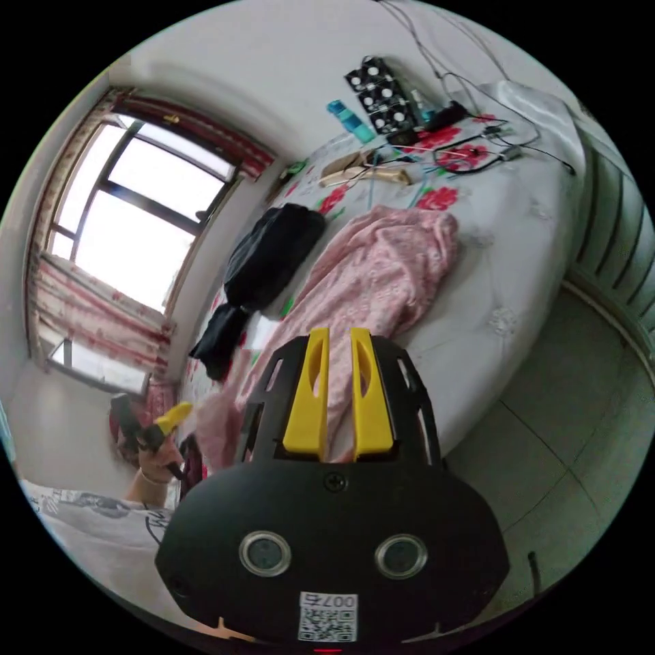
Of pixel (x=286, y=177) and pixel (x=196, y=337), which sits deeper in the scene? Pixel (x=196, y=337) is deeper.
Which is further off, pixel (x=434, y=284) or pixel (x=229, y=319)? My answer is pixel (x=229, y=319).
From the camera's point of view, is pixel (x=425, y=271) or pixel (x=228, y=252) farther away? Pixel (x=228, y=252) is deeper.
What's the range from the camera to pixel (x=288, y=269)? Approximately 60.0 centimetres.
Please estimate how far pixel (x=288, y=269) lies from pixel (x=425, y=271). About 46.0 centimetres apart.
